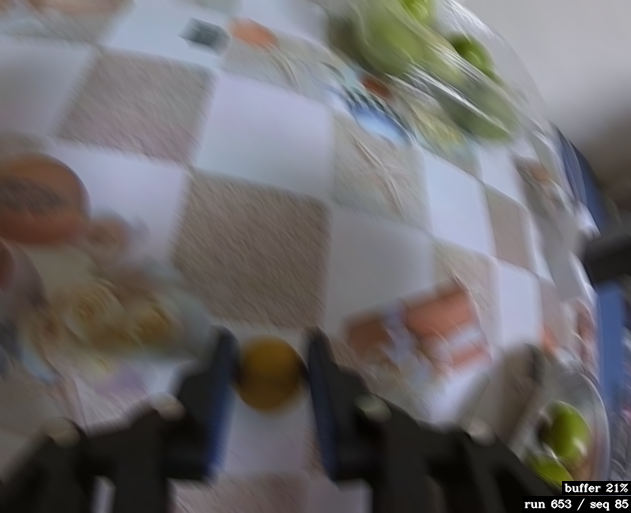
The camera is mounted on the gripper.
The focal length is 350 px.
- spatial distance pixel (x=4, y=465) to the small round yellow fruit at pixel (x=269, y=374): 11.2 cm.
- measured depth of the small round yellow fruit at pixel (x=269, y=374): 11.4 cm.
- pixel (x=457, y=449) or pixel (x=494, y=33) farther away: Pixel (x=494, y=33).
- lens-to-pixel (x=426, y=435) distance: 7.5 cm.
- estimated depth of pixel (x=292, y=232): 15.5 cm.
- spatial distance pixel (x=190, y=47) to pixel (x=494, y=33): 29.8 cm.
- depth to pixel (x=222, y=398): 8.9 cm.
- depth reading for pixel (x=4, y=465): 7.3 cm.
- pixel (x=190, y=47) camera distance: 16.0 cm.
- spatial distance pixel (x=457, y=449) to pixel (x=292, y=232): 11.2 cm.
